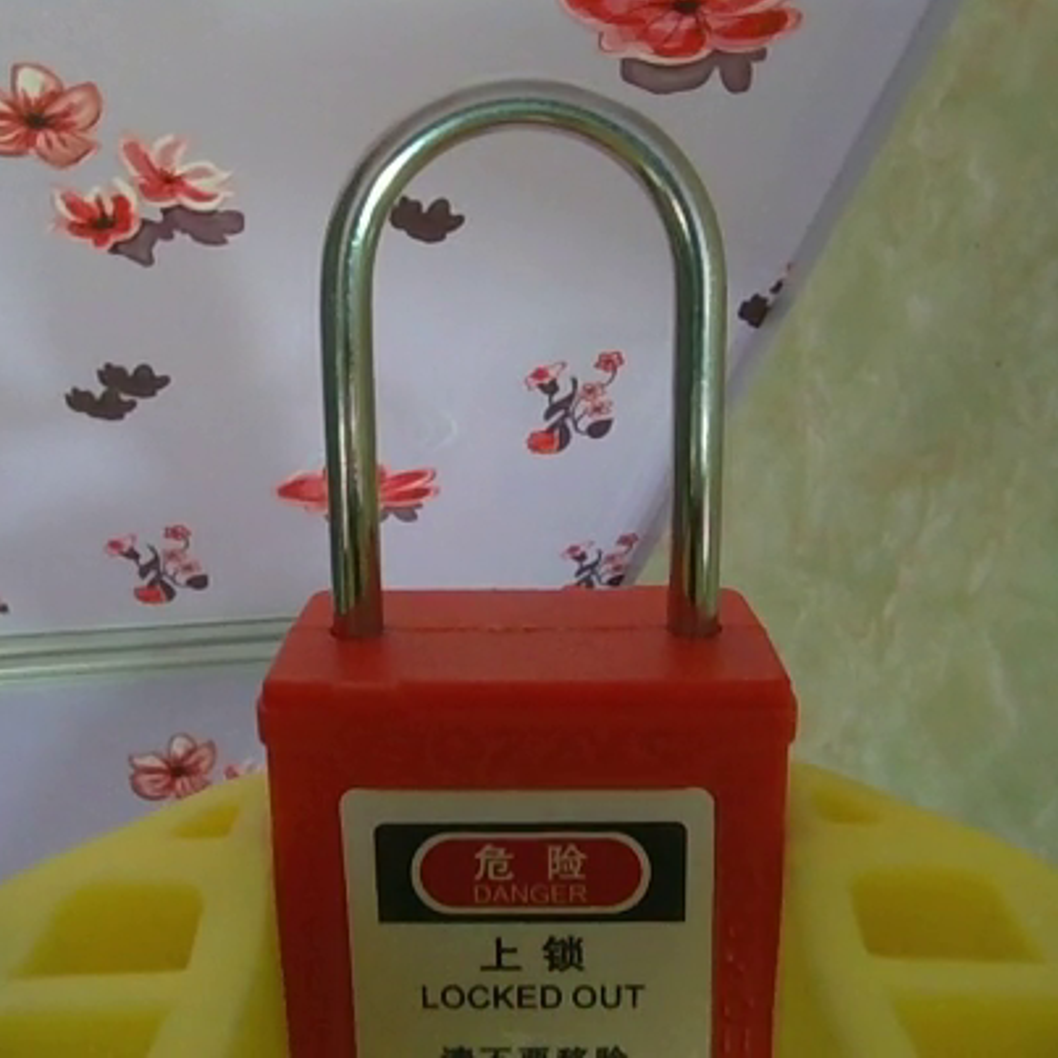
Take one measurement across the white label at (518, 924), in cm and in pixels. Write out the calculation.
Real size ~ 2.6 cm
Edge pixels: (350, 924), (710, 924)
Size in pixels = 710 - 350 = 360 px
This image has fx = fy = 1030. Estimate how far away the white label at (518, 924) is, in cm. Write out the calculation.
Depth = focal length * real size / size in pixels = 1030 * 2.6 / 360 = 7.4 cm
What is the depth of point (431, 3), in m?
0.47
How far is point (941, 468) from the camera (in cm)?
48.3
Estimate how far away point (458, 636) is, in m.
0.08
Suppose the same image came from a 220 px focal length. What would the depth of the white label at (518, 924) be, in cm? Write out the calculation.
Depth = focal length * real size / size in pixels = 220 * 2.6 / 360 = 1.6 cm
